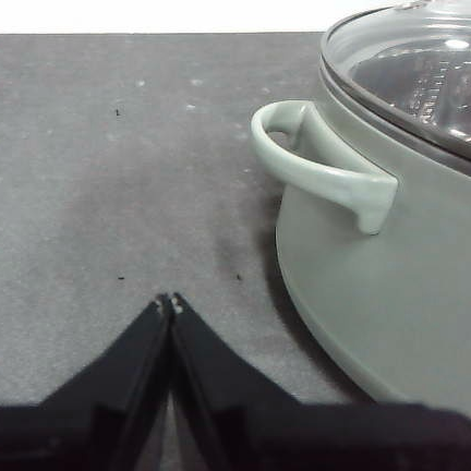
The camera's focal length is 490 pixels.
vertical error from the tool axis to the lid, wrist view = Up 5.1 cm
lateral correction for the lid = Right 15.0 cm
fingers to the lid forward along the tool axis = 18.7 cm
